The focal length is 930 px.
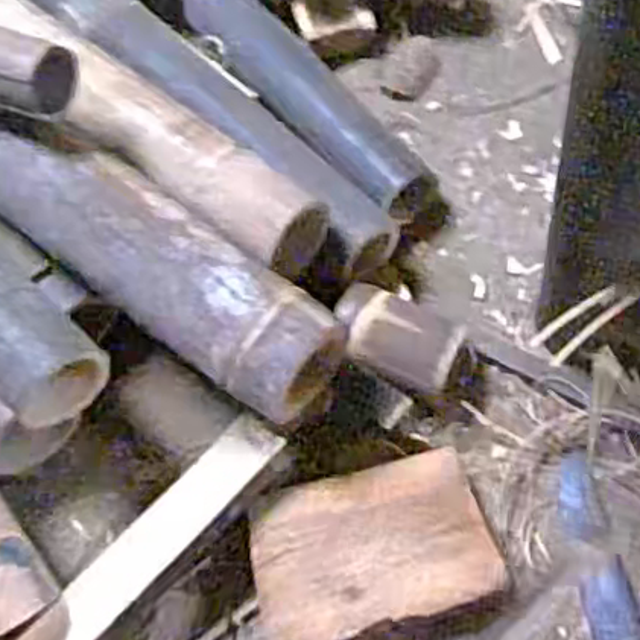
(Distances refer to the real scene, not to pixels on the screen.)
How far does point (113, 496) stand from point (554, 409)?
34.6cm

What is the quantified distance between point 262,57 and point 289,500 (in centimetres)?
40.0

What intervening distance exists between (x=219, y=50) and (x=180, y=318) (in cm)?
30.8

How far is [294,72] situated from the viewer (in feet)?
2.759

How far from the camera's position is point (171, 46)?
0.842 metres

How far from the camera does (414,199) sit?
789 mm

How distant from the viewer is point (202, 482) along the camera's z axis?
68.3cm

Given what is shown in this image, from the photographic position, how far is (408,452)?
686 mm

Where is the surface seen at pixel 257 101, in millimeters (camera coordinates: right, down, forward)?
(-48, -185, 810)

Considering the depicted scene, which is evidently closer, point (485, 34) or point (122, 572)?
point (122, 572)

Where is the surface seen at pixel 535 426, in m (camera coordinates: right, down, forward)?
(0.168, 0.083, 0.699)

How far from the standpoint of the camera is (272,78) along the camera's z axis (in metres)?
0.831

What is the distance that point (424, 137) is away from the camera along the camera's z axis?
82.7cm

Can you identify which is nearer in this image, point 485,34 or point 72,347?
point 72,347

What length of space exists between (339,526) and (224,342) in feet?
0.504

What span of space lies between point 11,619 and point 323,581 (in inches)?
8.06

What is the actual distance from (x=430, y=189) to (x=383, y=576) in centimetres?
33.3

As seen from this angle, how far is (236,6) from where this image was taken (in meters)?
0.857

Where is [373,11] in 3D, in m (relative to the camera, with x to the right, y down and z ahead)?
(0.052, -0.281, 0.857)

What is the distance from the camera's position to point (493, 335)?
740 millimetres
